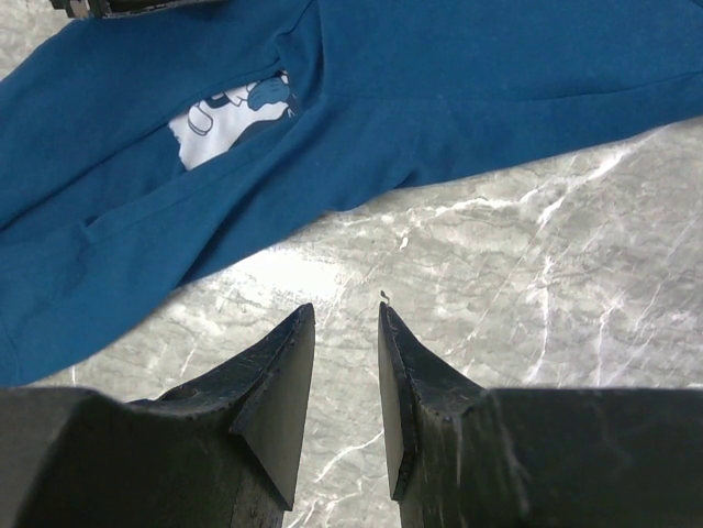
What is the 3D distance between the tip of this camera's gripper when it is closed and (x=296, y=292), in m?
0.172

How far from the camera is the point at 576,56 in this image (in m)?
0.239

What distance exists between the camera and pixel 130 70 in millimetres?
312

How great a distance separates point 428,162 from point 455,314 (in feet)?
0.332

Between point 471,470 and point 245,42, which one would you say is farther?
point 245,42

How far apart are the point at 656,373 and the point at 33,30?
0.513 m

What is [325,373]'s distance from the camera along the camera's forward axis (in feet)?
1.051

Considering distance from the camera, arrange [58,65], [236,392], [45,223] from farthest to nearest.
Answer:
[45,223] > [58,65] > [236,392]

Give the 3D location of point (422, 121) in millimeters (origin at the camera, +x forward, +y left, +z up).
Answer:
(260, -37, 84)

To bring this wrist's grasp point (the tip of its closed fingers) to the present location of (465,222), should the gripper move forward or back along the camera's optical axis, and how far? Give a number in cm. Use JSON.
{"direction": "forward", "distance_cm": 12.9}

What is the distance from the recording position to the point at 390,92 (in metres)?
0.263

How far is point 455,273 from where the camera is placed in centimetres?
28.5

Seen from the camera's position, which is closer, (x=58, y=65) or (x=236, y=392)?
(x=236, y=392)

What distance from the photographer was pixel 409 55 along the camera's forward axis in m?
0.259

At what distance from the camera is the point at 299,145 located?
0.909 feet

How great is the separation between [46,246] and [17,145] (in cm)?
8.5

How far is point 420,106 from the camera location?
25.9 centimetres

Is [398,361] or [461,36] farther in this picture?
[461,36]

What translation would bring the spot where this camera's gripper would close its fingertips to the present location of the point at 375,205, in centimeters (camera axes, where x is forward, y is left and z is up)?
(14.2, -1.5, 5.7)

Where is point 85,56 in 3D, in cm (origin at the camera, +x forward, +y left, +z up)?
(31.9, 20.6, 15.3)

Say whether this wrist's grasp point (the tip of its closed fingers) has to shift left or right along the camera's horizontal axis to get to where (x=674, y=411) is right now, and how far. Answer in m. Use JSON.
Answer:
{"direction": "right", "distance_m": 0.029}

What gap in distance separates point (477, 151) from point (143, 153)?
240 mm

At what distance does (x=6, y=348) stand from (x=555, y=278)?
1.535 ft

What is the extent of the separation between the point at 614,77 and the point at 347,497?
1.106 feet

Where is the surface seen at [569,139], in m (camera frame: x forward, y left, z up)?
(0.251, -0.122, 0.072)

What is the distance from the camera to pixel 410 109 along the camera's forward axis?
260 mm

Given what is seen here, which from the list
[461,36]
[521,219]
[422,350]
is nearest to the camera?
[422,350]
